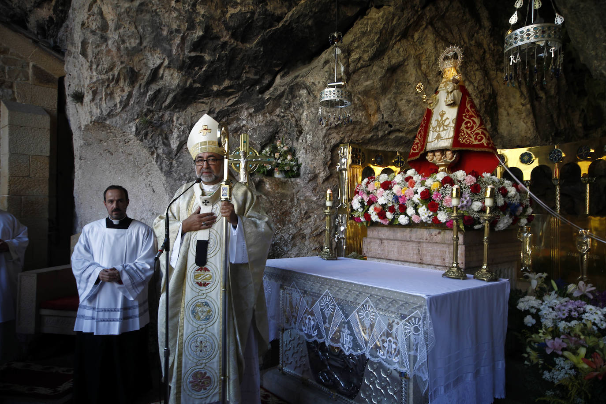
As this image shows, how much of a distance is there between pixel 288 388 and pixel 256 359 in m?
0.85

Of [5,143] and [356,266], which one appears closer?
[356,266]

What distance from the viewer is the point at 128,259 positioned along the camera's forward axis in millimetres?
3891

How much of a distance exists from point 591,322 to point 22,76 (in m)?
9.20

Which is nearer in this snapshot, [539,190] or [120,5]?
[120,5]

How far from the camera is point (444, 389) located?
8.44ft

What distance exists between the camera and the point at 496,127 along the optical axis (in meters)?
7.49

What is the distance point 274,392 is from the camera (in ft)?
13.1

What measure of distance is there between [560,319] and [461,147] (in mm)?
2362

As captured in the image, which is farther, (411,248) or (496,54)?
(496,54)

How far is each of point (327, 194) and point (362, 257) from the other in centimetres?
127

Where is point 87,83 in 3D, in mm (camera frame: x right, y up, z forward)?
(-3568, 1957, 6277)

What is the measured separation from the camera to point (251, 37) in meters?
6.29

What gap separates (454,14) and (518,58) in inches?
159

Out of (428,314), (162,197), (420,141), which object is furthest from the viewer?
(162,197)

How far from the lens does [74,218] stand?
751 cm

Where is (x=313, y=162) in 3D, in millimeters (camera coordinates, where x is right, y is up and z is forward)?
(184, 663, 6453)

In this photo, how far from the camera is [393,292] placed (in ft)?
8.91

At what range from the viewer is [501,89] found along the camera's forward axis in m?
7.55

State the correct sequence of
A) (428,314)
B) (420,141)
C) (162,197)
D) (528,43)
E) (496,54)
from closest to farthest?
(428,314)
(528,43)
(420,141)
(162,197)
(496,54)

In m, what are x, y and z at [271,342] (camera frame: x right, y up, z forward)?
(-0.39, -1.73, 4.69)

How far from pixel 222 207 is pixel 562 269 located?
599 cm

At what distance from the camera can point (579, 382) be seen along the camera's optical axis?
2973 millimetres
